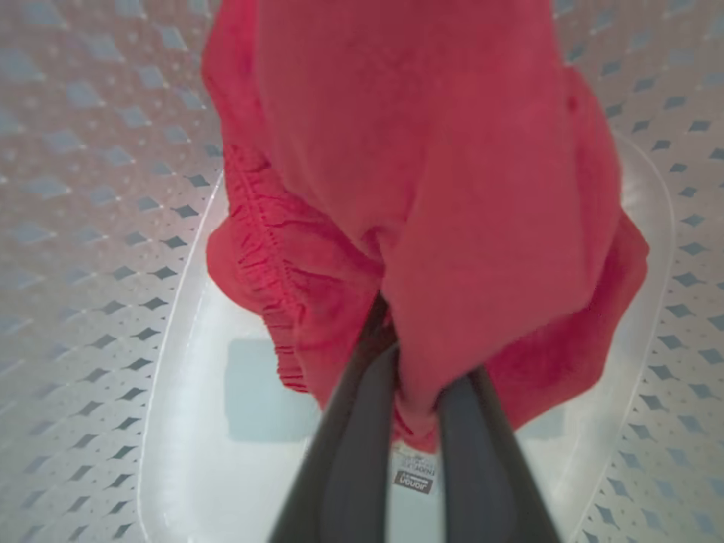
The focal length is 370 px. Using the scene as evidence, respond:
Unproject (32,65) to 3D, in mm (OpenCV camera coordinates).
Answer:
(-59, -37, 68)

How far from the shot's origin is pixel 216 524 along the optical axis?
172 millimetres

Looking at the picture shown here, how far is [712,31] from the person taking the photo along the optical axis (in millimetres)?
79

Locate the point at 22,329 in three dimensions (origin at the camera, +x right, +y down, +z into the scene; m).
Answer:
(-0.077, 0.013, 0.089)

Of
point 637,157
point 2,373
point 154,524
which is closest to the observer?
point 2,373

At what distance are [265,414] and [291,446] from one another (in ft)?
0.064

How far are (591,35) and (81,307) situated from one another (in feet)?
0.535

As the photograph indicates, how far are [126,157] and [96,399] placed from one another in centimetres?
7.4

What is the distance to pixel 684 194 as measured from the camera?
0.124 m

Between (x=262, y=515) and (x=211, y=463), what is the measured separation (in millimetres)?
36

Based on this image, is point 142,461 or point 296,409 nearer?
point 142,461

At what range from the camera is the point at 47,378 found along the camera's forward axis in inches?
3.95

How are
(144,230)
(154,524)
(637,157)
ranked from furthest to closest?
(154,524) > (637,157) > (144,230)

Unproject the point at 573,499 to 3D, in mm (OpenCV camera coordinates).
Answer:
(94, 103, 155)

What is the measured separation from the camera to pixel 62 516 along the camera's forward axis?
0.382ft

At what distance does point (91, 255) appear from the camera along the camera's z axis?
98 mm

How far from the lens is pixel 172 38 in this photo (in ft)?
0.288

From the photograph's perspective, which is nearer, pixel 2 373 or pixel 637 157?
pixel 2 373

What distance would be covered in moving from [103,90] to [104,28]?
1.2cm

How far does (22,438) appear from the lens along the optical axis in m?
0.099

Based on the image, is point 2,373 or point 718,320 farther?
point 718,320

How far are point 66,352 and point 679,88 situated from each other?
0.630ft

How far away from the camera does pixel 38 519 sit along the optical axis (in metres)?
0.109
